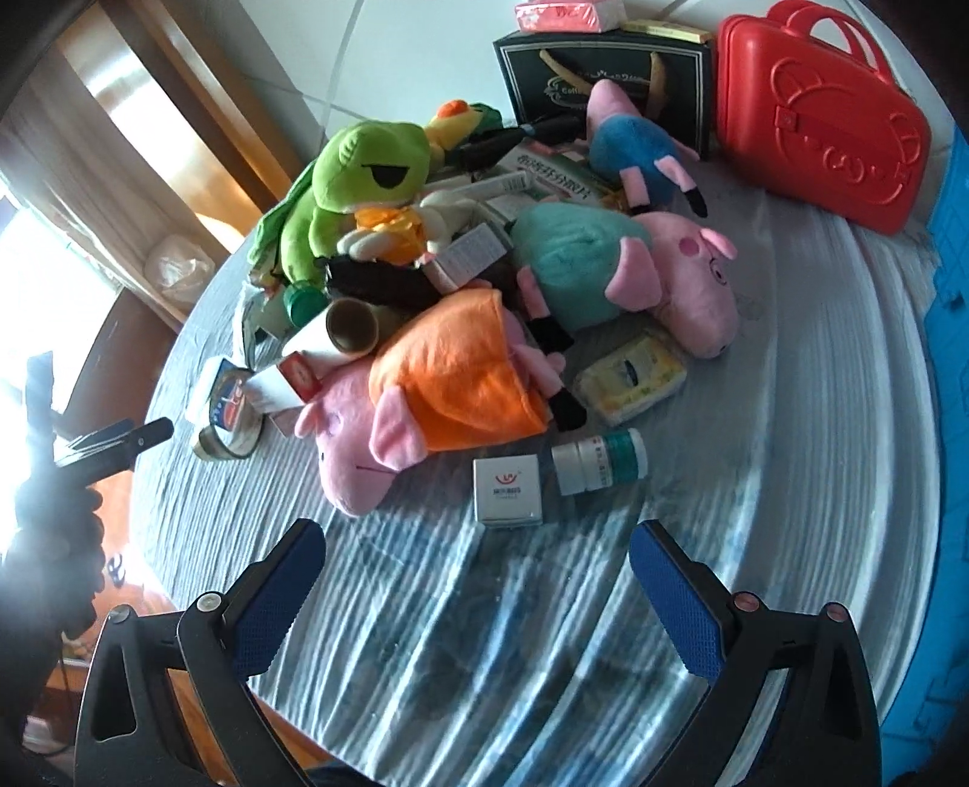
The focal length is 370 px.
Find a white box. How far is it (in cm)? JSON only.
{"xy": [506, 482], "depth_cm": 20.2}
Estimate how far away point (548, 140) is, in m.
0.324
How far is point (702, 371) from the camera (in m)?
0.247
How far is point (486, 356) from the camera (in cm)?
21.0
